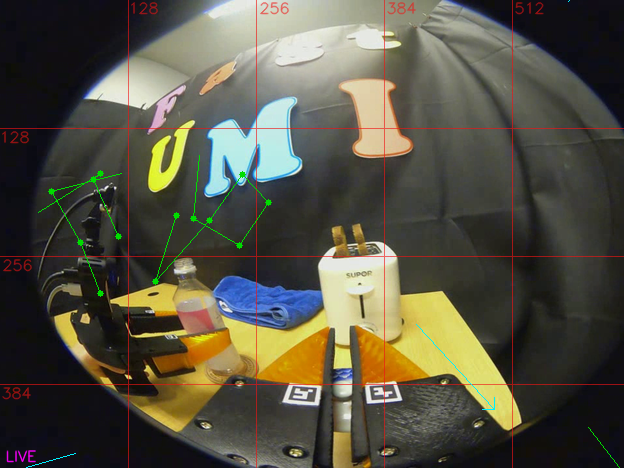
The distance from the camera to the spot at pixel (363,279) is 26.9 cm.
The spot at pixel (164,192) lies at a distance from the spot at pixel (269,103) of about 53.0 cm.
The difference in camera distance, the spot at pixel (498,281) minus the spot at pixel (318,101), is -16.7 cm.
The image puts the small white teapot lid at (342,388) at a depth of 6.9 cm.
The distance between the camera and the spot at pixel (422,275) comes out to 46.2 cm.
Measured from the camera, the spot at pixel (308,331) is 36.4 cm away.
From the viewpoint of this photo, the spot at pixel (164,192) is 64.9 cm away.
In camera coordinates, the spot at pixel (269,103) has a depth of 53.6 cm.
